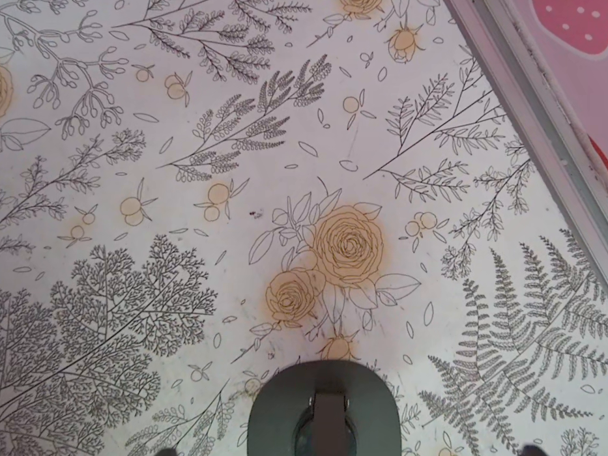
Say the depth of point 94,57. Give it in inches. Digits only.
10.3
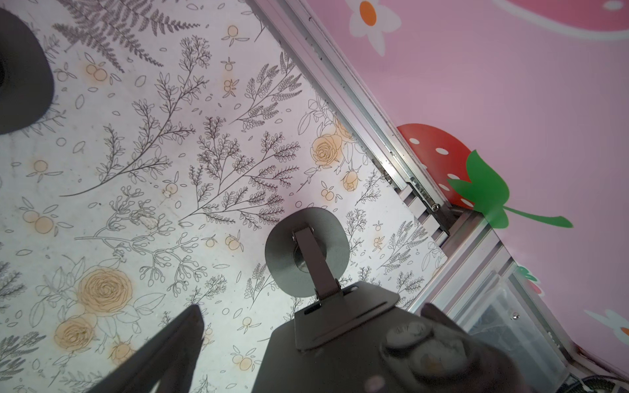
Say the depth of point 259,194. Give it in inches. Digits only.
8.1
